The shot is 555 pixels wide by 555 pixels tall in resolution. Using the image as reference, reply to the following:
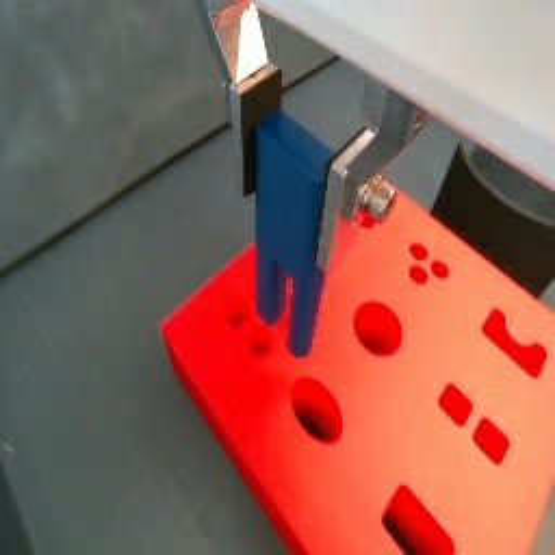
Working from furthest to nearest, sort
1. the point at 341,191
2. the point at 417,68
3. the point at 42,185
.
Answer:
the point at 42,185, the point at 341,191, the point at 417,68

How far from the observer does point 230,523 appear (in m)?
0.228

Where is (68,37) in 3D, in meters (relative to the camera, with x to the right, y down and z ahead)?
(-0.204, -0.183, 0.339)

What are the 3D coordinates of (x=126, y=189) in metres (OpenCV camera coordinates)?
(-0.162, -0.076, 0.381)

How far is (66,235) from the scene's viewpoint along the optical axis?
346 millimetres

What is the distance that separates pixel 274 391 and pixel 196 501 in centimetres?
8.2

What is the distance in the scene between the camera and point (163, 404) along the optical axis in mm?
266

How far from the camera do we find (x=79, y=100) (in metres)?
0.345

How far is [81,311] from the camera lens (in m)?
0.303

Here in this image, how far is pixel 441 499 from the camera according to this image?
19.4 cm

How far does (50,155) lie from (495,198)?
1.411 ft

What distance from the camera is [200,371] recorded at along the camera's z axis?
228 millimetres

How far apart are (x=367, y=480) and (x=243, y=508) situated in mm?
88

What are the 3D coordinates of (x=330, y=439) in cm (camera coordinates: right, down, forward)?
(4.1, 8.1, 23.1)

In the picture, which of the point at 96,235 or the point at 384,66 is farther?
the point at 96,235

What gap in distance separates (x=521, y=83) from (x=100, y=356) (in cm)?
30.2

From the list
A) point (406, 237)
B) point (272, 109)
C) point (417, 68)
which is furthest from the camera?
point (406, 237)

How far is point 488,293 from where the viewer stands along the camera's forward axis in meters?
0.266

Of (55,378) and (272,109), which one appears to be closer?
(272,109)

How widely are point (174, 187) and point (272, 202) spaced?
0.879 ft

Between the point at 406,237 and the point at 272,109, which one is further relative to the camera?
the point at 406,237

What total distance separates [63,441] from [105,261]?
0.434 ft

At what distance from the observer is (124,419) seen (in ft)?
0.849
